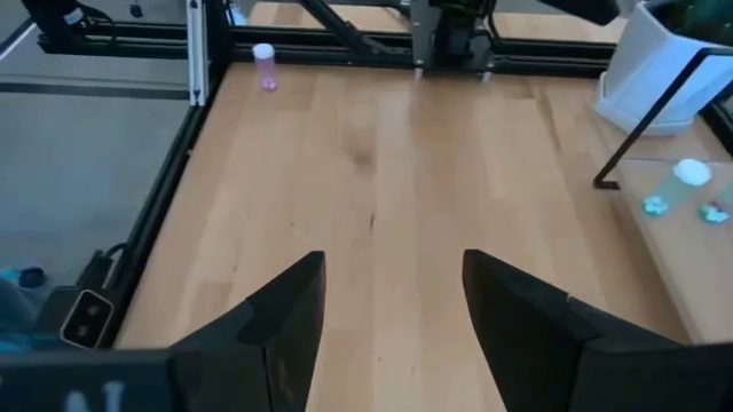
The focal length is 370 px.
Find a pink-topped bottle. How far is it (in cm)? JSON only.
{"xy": [263, 50], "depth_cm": 50.8}
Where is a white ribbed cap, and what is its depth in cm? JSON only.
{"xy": [693, 172], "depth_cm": 33.3}
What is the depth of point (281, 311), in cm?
6.8
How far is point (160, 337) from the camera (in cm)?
34.2
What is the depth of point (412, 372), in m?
0.328
